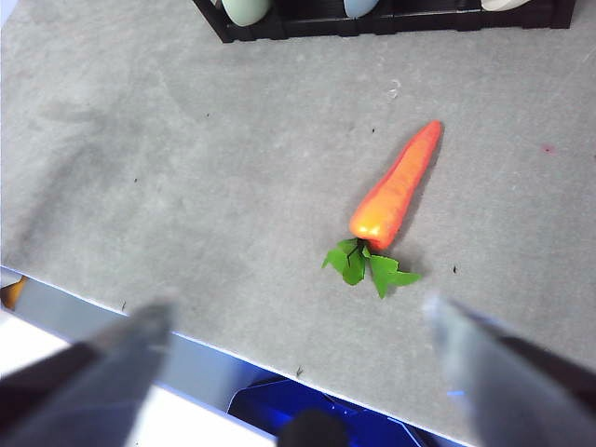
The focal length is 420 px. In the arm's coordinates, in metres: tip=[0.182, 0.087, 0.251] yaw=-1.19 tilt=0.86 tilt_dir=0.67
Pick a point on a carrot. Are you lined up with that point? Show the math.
Carrot: pixel (375, 223)
Going straight down, the gripper lands at: (397, 375)
Error right in the image ≈ -0.003 m
Error up in the image ≈ 0.121 m
Image right, in the arm's axes = (cos(yaw), sin(yaw)) = (cos(-1.19), sin(-1.19)) = (0.372, -0.928)
Image up, in the arm's axes = (-sin(yaw), cos(yaw)) = (0.928, 0.372)
Move = error right × image right + error up × image up = -0.003 × (0.372, -0.928) + 0.121 × (0.928, 0.372) = (0.111, 0.048) m
New position = tip + move = (0.182, 0.087) + (0.111, 0.048) = (0.293, 0.135) m
Distance to move = √(0.111² + 0.048²) = 0.121 m
Lined up (within 0.02 m)? 0.121 ≥ 0.02, so no
